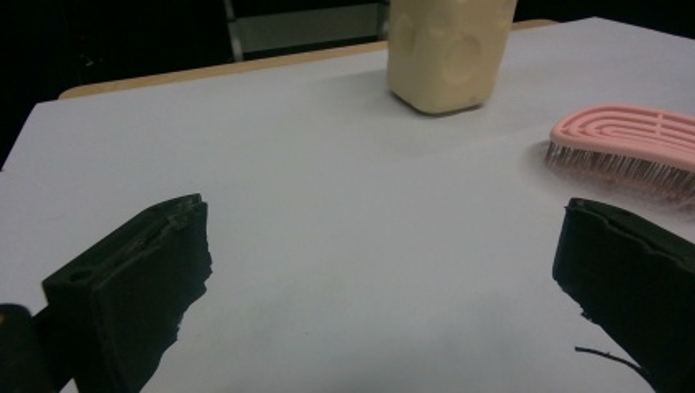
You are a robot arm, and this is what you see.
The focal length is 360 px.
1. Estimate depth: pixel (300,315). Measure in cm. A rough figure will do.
17 centimetres, roughly.
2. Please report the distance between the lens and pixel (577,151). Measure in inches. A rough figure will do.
That's 10 inches.
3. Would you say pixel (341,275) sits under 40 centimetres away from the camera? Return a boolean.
true
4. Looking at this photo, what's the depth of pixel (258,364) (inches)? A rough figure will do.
Depth: 6 inches.
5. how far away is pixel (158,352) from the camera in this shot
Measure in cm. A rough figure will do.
7 centimetres from the camera.
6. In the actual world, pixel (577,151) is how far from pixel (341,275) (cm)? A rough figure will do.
That's roughly 20 centimetres.
